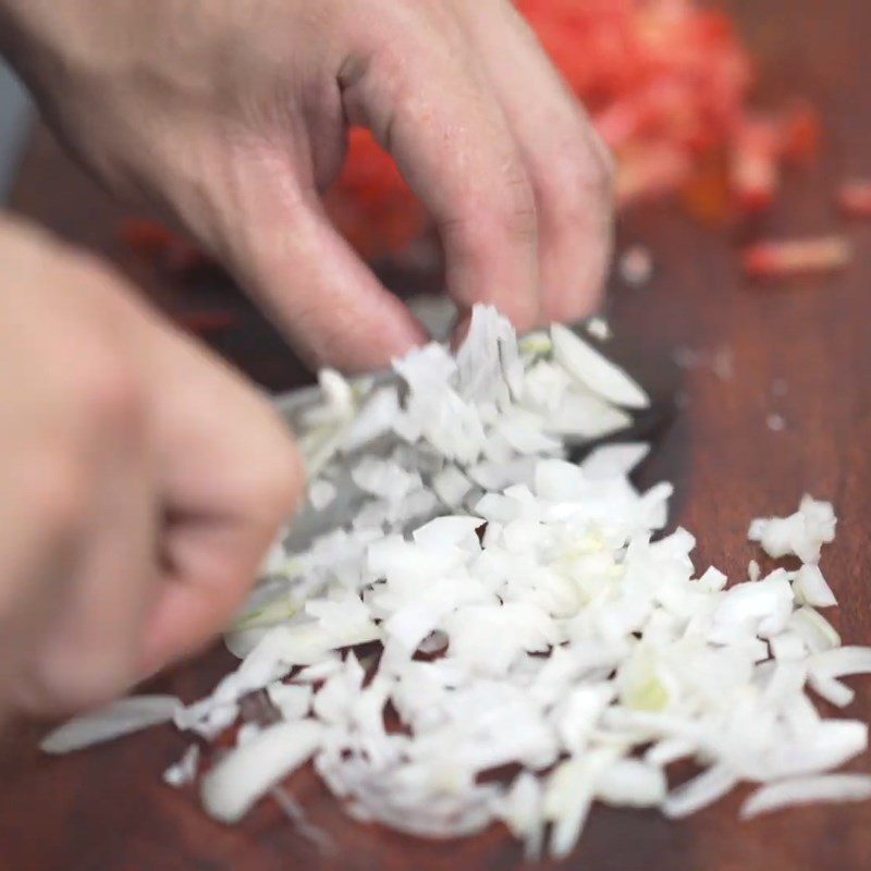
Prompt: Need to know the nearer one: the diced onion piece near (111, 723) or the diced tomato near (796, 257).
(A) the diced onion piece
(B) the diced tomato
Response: A

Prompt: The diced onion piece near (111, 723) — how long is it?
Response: 2.8 centimetres.

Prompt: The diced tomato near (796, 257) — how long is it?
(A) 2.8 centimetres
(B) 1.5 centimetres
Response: A

